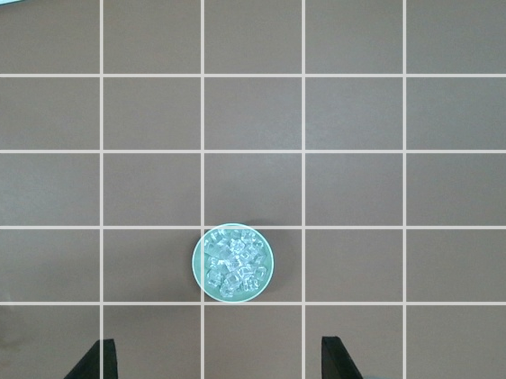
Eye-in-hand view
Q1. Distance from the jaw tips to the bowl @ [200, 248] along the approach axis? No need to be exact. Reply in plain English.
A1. Along the tool axis, the bowl @ [200, 248] sits beyond the tool tip by 0.41m.

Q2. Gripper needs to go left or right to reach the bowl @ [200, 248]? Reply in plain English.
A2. The lateral correction needed for the bowl @ [200, 248] is to the left.

